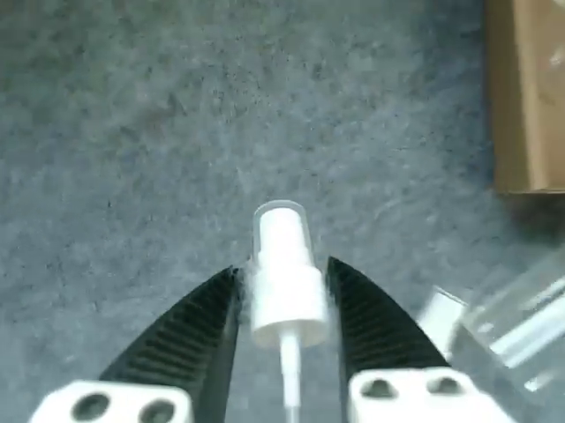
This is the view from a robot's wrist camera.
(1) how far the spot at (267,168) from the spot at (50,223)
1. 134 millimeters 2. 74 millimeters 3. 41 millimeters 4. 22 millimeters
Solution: 1.
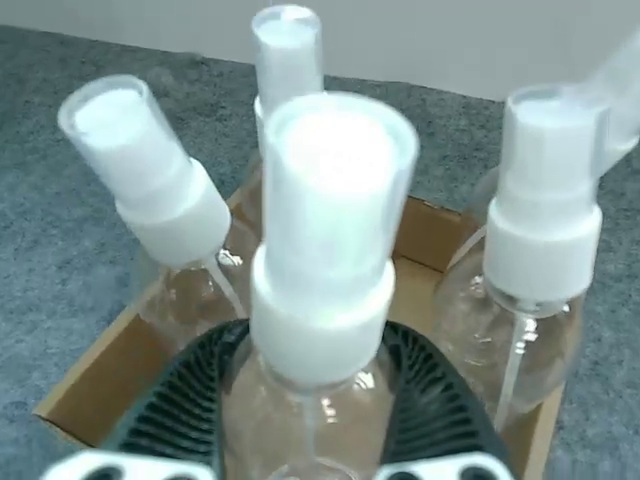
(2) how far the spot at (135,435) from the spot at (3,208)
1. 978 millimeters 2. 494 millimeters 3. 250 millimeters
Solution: 3.
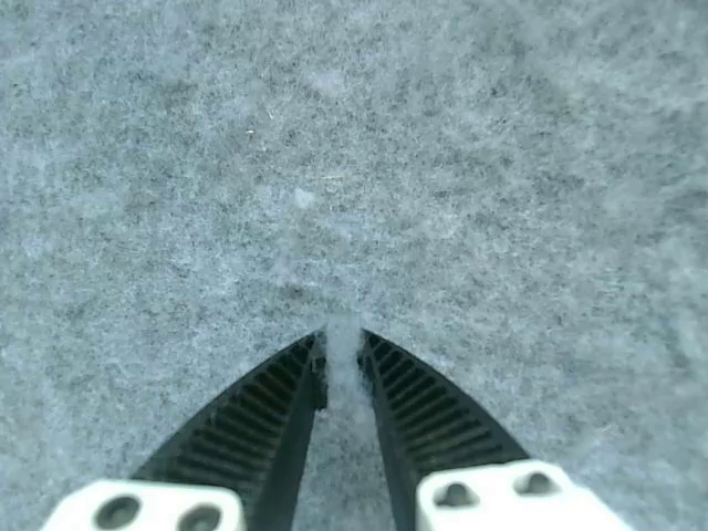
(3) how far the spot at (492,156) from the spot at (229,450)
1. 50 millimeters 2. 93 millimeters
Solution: 2.
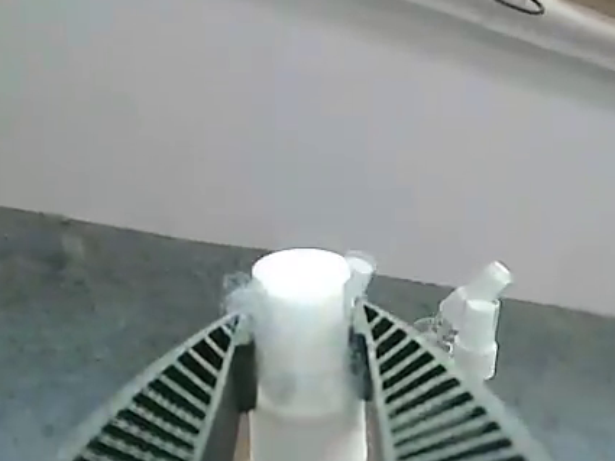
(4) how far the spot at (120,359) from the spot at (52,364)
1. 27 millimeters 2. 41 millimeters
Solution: 2.
